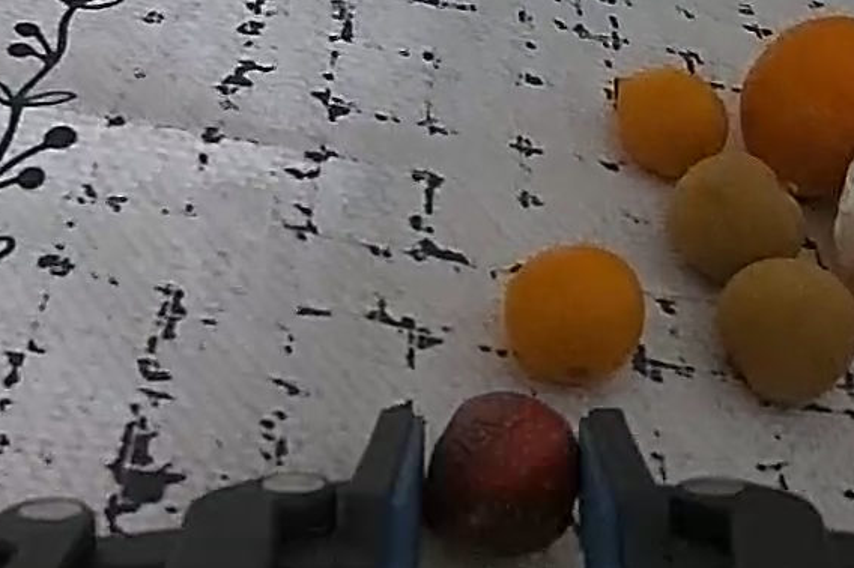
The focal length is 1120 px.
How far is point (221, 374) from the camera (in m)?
0.18
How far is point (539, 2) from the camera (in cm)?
28.6
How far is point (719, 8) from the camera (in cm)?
30.9
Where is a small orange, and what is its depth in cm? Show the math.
Pixel: (573, 310)
Opposite edges: (504, 314), (644, 314)
Apparent size = 644 − 504 = 140 px
Physical size ≈ 2.4 cm
Distance = focal length × physical size / apparent size = 1120 × 2.4 / 140 = 19.2 cm
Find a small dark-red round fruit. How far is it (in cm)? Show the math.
Pixel: (505, 453)
Opposite edges: (484, 552), (526, 395)
Apparent size = √((526 − 484)² + (552 − 395)²) = 163 px
Physical size ≈ 2.1 cm
Distance = focal length × physical size / apparent size = 1120 × 2.1 / 163 = 14.4 cm
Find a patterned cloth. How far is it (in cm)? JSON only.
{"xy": [146, 134], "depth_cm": 21.8}
